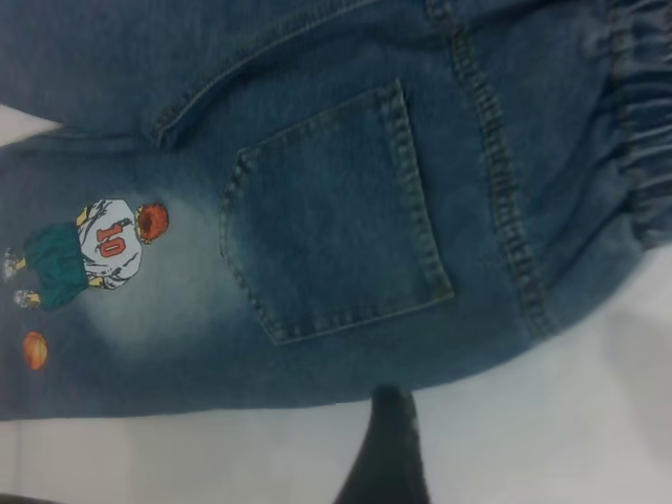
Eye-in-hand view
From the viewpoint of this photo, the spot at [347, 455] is 33.5 cm away.
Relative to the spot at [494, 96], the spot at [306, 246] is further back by 5.1 cm.
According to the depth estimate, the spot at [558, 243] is 27.7 cm from the camera.
